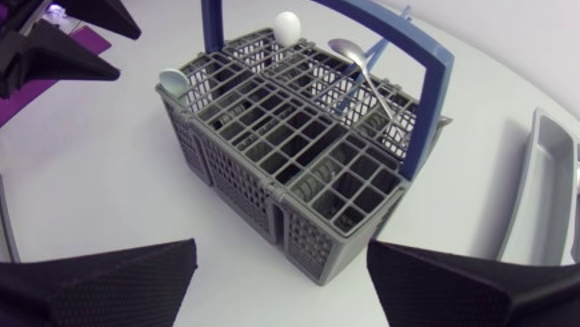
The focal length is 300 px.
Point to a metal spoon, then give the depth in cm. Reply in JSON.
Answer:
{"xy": [344, 47], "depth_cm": 24.9}

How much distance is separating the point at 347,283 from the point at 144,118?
34.5 cm

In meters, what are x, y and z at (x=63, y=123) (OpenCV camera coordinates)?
(-0.376, -0.069, 0.399)

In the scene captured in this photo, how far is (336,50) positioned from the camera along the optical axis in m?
0.252

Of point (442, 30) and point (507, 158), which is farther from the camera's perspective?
point (442, 30)

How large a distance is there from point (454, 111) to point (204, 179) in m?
0.374

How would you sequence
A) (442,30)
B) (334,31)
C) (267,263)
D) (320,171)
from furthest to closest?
(442,30), (334,31), (267,263), (320,171)

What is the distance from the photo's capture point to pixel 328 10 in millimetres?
620

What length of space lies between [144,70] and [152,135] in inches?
6.96

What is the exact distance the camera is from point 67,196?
1.031ft

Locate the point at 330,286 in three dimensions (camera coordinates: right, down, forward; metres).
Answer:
(0.037, 0.113, 0.263)

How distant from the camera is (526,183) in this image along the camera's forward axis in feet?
0.902

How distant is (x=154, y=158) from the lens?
35.4 centimetres

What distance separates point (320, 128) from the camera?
8.71 inches

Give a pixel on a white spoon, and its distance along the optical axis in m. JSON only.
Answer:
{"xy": [287, 24], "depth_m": 0.276}

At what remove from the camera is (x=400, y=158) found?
0.197 m

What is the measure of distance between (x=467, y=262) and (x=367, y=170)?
5.55 inches

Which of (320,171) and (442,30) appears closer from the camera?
(320,171)

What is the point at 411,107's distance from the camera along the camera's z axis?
239mm
